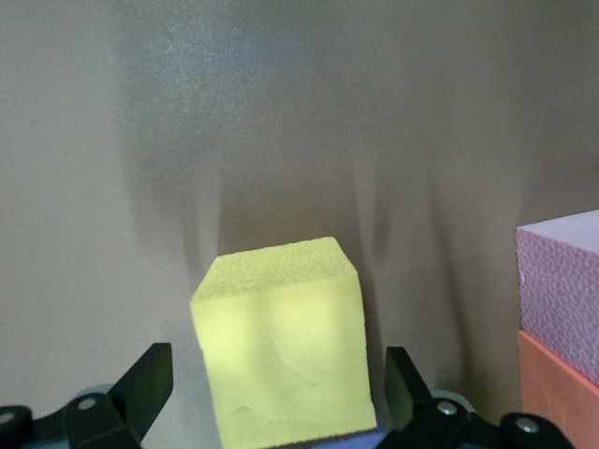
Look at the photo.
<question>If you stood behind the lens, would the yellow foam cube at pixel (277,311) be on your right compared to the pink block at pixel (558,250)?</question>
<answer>no</answer>
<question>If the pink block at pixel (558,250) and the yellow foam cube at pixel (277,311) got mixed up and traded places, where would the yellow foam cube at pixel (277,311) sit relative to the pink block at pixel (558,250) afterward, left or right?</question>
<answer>right</answer>
